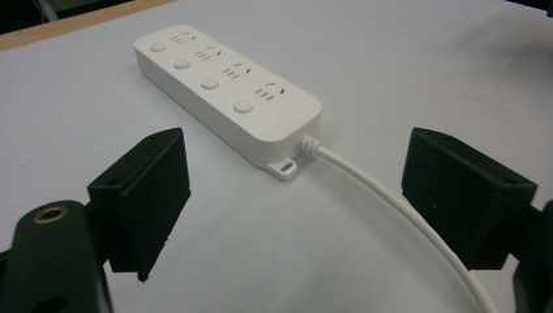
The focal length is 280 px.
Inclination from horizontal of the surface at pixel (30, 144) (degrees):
0°
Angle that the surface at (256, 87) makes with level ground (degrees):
0°
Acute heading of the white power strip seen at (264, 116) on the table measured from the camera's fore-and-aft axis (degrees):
48°
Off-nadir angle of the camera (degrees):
41°
